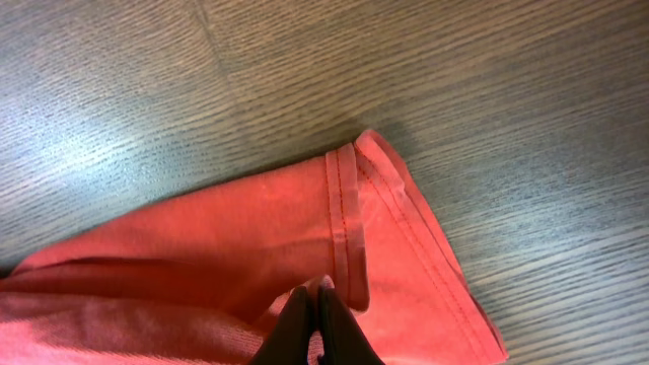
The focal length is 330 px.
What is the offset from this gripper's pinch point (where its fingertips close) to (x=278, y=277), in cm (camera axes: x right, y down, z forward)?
(-2.5, 2.1, 9.8)

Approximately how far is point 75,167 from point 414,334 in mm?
226

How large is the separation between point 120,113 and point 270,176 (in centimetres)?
8.9

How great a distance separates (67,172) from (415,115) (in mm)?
201

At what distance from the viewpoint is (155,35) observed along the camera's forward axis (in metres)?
0.168

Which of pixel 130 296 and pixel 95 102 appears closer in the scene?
pixel 95 102

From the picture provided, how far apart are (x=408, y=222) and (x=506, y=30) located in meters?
0.110

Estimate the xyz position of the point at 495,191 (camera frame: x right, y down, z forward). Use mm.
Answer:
(98, 5, 185)

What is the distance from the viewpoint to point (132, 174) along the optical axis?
0.620ft

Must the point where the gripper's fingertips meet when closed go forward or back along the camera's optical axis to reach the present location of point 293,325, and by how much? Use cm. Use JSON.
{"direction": "back", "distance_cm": 2.7}

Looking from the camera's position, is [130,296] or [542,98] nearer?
[542,98]

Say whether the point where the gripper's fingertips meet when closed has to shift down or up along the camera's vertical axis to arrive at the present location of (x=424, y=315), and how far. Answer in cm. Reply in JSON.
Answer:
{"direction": "down", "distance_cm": 4.8}

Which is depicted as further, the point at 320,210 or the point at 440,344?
the point at 440,344

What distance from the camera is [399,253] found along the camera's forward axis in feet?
0.624

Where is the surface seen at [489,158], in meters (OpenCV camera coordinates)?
(0.092, -0.013, 0.180)

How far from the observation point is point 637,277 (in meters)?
0.198

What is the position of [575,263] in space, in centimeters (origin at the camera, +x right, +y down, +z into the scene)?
(15.3, 4.9, 19.6)

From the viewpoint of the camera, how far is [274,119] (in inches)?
7.01

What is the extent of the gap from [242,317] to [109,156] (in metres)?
0.122

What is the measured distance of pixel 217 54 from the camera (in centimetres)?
17.0

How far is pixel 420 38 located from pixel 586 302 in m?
0.192

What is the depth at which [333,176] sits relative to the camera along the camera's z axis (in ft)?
0.587

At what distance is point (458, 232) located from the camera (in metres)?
0.193

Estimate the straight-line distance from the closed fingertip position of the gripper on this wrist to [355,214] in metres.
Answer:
0.088

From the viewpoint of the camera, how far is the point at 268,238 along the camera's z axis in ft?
0.623
